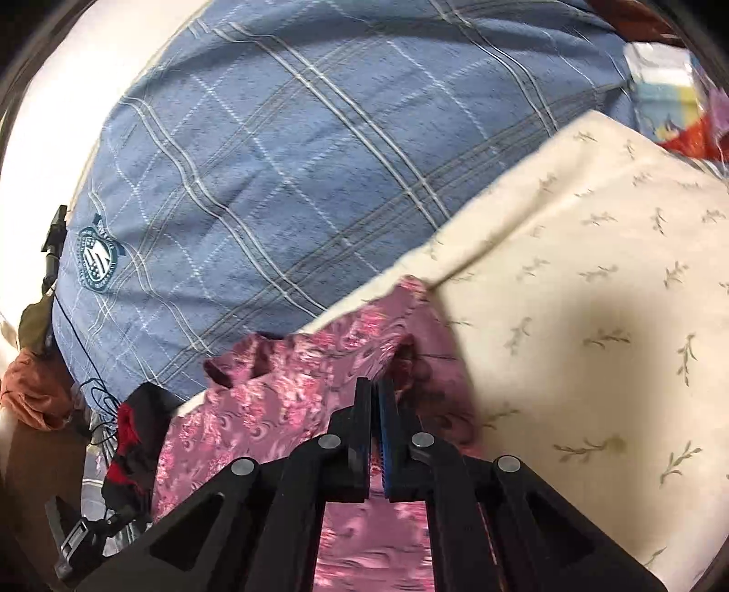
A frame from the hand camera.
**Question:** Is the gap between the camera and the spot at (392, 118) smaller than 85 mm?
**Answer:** no

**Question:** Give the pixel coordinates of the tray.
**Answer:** I don't see any tray in this image.

